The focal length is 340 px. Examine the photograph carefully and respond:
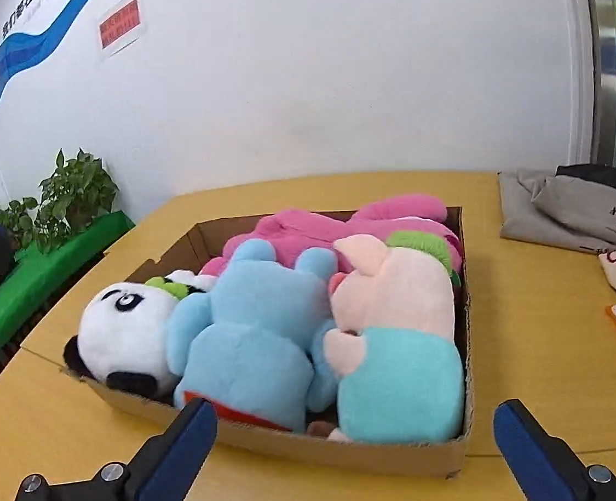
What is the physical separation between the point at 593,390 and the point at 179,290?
487 mm

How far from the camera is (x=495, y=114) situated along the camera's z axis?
0.729 meters

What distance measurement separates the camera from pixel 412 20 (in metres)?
0.675

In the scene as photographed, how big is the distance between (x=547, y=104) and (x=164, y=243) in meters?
1.048

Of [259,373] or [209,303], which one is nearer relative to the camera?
[259,373]

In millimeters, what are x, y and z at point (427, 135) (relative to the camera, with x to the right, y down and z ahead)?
(306, -318, 826)

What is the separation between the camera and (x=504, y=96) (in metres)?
0.696

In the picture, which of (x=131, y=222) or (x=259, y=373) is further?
(x=131, y=222)

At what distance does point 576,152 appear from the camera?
67.5 centimetres

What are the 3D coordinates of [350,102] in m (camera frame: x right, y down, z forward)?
(0.102, -0.403, 0.847)

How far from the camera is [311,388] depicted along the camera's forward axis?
28.1 centimetres

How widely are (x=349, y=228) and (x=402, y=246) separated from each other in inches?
5.29

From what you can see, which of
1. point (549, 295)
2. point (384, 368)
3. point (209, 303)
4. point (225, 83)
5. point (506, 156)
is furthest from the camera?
point (225, 83)

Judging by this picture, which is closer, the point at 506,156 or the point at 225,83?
the point at 506,156

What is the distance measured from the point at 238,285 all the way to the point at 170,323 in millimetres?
80

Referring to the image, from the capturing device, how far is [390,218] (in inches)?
16.48

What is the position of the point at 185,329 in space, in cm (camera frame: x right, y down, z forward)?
(-11.8, 7.1, 30.1)

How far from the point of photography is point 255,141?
3.248 ft

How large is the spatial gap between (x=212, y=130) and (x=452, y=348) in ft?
3.283

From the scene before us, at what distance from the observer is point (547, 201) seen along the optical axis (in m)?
0.490

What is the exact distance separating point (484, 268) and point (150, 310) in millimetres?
454

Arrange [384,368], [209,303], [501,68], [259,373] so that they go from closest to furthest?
[384,368], [259,373], [209,303], [501,68]

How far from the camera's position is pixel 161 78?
95.6 centimetres
